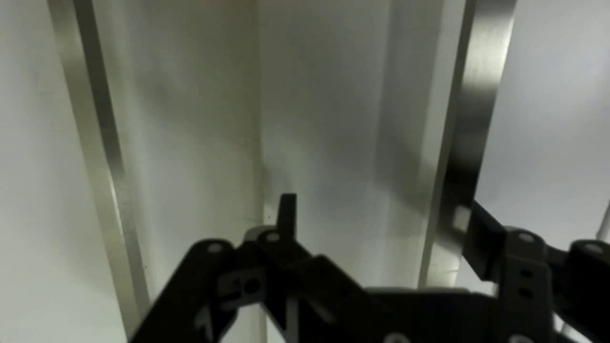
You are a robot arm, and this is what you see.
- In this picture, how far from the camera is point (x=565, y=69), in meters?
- That's 0.14 m.
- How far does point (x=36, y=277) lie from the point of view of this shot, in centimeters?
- Approximately 25 cm.
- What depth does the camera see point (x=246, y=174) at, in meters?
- 0.20 m or so.
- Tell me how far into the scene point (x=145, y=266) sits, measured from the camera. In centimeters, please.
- Estimated at 23 cm.
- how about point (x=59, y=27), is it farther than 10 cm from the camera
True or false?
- True.
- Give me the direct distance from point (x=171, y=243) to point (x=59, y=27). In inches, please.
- The distance is about 5 in.
